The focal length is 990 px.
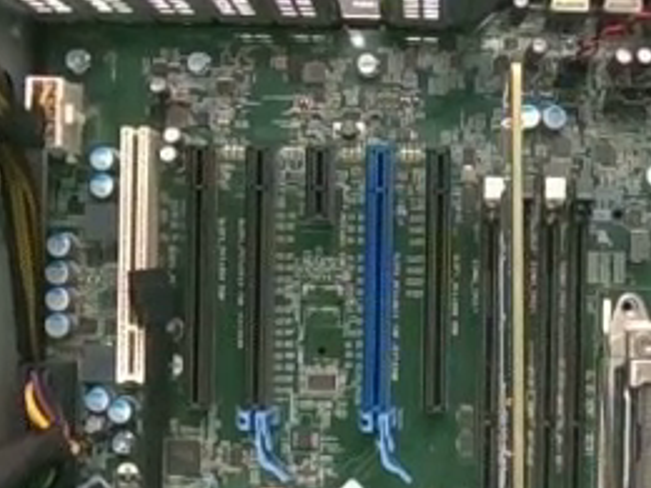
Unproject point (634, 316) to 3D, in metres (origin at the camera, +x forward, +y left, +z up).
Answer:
(0.333, -0.108, -0.025)

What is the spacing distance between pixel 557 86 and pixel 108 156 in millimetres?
156

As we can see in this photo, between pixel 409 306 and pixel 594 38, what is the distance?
0.110 metres

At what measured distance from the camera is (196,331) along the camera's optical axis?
0.344 m

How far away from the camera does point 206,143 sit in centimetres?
34.5

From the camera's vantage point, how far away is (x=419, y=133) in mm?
346

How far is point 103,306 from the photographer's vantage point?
1.163 feet

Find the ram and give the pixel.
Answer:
(517,299)

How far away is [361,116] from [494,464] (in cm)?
13.0

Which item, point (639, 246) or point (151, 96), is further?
point (151, 96)

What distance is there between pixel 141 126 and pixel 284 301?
0.079 meters

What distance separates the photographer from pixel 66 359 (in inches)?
13.92

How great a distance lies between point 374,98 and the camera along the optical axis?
348 millimetres

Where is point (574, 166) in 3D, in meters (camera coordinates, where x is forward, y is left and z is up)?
(0.339, -0.087, 0.027)

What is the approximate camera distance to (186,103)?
0.354 meters

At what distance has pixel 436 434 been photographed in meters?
0.340
